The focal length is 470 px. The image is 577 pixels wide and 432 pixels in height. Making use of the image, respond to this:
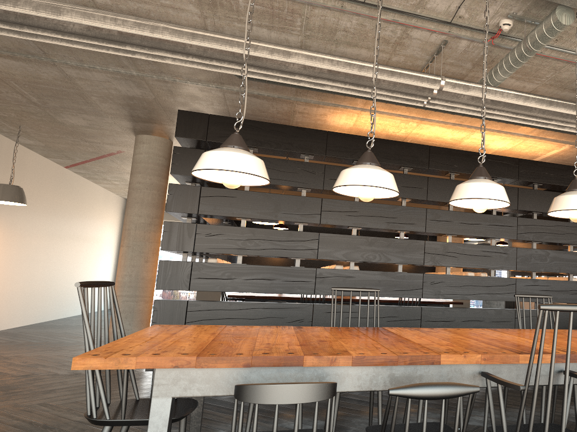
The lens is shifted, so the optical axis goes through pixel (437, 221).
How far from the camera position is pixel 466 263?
5.66 metres

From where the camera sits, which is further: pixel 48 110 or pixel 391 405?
pixel 48 110

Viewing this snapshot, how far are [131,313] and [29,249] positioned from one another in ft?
11.8

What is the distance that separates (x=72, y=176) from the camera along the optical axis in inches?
391

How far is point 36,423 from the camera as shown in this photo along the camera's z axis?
326 cm

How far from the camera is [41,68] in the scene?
4.80 metres

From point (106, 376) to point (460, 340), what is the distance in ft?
5.58

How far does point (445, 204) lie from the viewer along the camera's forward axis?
19.0 feet

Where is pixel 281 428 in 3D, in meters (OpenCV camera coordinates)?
(-1.12, 1.50, 3.39)

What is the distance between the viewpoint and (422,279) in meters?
5.46

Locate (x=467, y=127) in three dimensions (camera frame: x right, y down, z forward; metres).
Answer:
(0.39, -1.20, 6.01)

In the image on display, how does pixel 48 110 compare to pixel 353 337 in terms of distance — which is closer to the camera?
pixel 353 337

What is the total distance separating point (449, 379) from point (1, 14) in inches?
147

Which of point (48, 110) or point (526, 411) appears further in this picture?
point (48, 110)

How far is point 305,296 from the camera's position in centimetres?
507

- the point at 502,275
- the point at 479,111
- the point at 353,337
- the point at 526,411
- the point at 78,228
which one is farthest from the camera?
the point at 502,275

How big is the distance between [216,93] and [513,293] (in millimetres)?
4186

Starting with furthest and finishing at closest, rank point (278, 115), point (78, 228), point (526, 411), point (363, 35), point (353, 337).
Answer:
point (78, 228)
point (278, 115)
point (526, 411)
point (363, 35)
point (353, 337)

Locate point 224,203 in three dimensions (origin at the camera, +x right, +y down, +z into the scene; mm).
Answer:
(-2202, -174, 4853)

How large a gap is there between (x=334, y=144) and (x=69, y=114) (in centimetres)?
386

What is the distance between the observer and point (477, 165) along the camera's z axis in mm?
5859

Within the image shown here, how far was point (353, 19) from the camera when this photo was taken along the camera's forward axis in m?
3.66

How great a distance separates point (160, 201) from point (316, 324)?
150 inches
